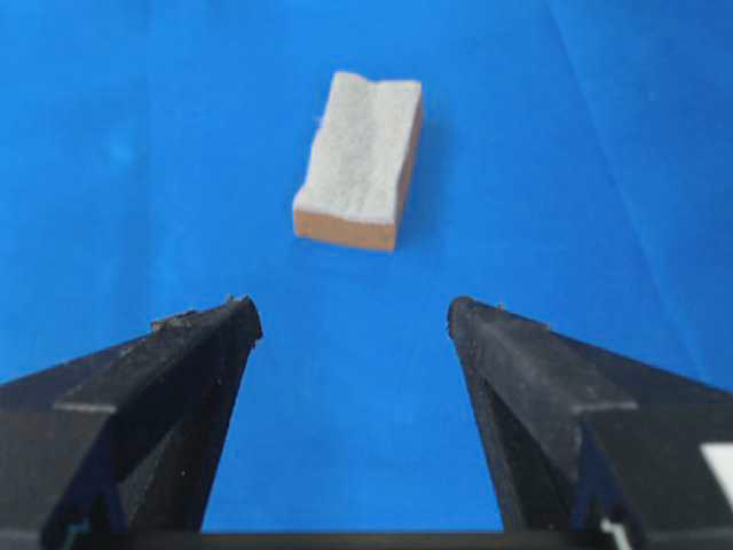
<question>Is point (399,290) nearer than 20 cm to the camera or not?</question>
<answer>No.</answer>
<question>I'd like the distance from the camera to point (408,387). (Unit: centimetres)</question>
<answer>37.1</answer>
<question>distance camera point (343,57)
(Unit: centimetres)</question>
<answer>49.8</answer>
